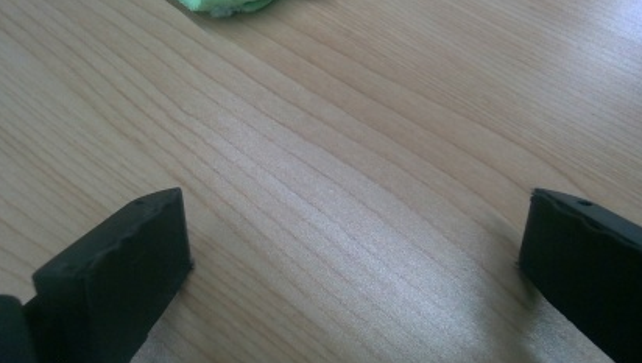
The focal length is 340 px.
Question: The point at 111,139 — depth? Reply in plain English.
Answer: The point at 111,139 has a depth from the camera of 11.6 centimeters.

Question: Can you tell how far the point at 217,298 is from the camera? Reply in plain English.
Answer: The depth at the point at 217,298 is 9.3 centimeters.

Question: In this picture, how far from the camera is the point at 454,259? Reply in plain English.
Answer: The distance between the camera and the point at 454,259 comes out to 9.8 centimeters.

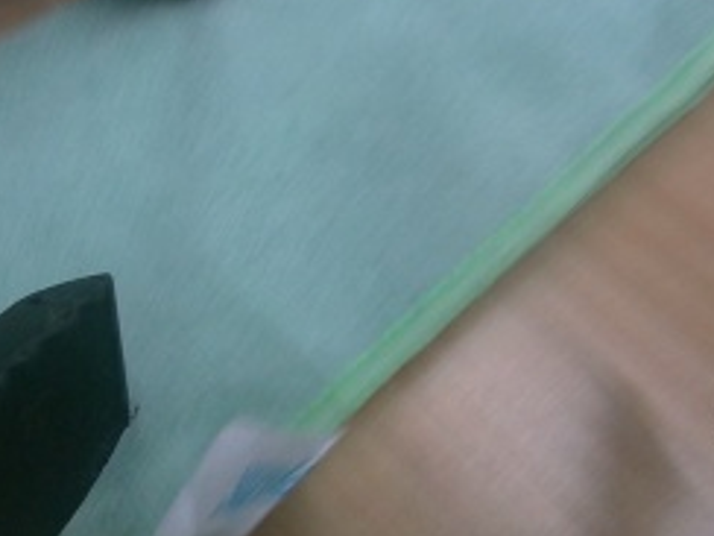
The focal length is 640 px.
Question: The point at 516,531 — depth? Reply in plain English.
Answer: The point at 516,531 has a depth from the camera of 10.9 centimeters.

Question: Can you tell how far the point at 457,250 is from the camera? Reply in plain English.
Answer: The depth at the point at 457,250 is 13.0 centimeters.

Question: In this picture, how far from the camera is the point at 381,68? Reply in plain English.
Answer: The distance between the camera and the point at 381,68 comes out to 14.9 centimeters.

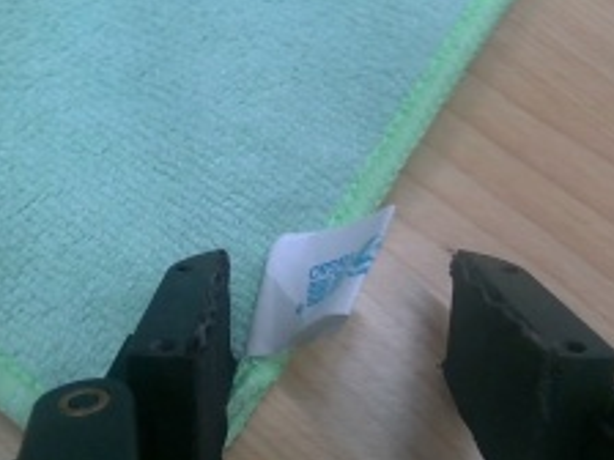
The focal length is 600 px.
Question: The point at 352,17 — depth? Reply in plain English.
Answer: The point at 352,17 has a depth from the camera of 13.1 centimeters.

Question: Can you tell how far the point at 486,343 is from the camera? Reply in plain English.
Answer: The depth at the point at 486,343 is 8.1 centimeters.

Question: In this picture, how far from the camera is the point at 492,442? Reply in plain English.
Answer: The distance between the camera and the point at 492,442 comes out to 7.9 centimeters.

